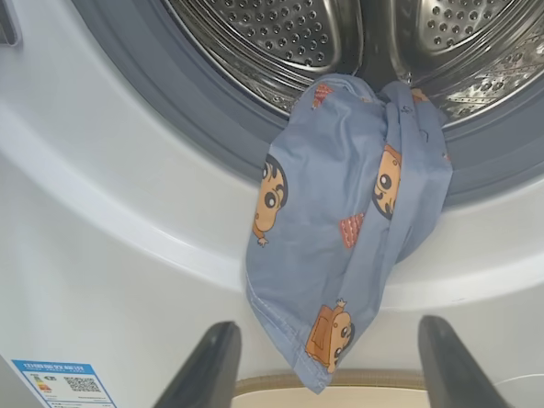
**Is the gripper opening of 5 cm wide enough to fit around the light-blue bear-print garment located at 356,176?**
No.

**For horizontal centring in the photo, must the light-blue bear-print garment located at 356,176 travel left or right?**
left

